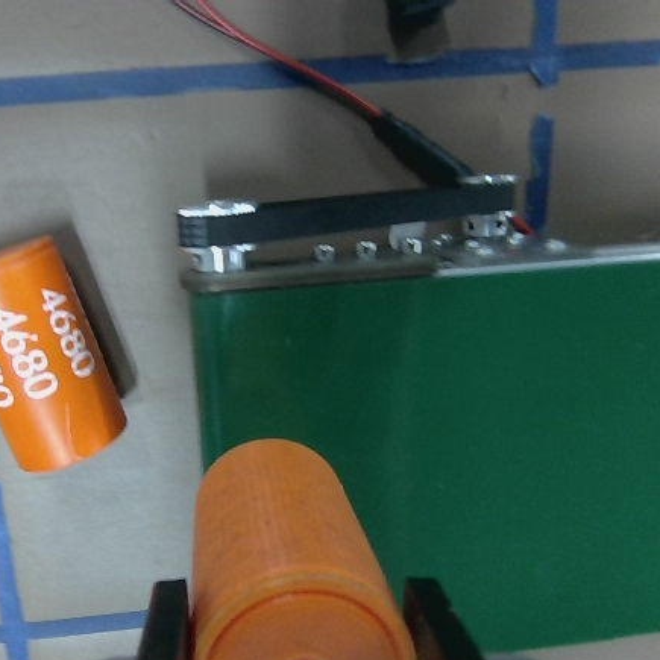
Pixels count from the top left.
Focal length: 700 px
What's the fingertip-to-target distance if the target is the orange cylinder near (304, 645)? About 0.027m.
